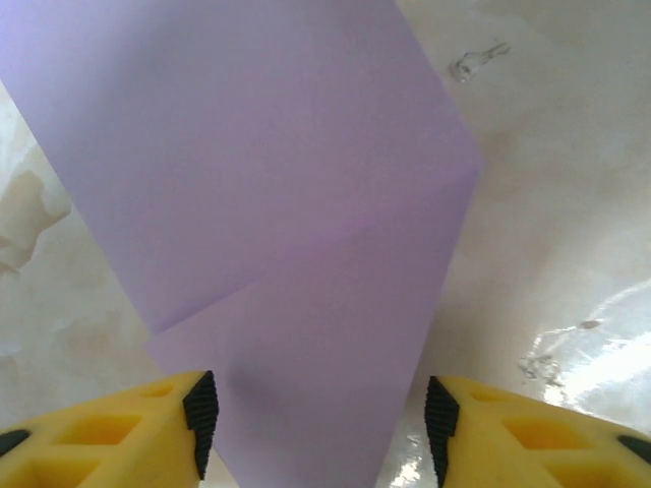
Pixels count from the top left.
[INFO] direct distance the paper at 305,254–pixel 464,301 (centimetres): 4.4
[INFO] farther target (pixel 580,445, the paper at 305,254): paper at 305,254
[INFO] distance pixel 531,154 to pixel 580,445 (centimetres): 6.5
[INFO] pixel 263,149 depth estimate (centimetres): 11.3
[INFO] pixel 519,188 observed depth (centimetres): 9.8
[INFO] more remote of pixel 531,154 and pixel 67,96: pixel 67,96
[INFO] pixel 464,301 camera depth (centimetres): 10.4
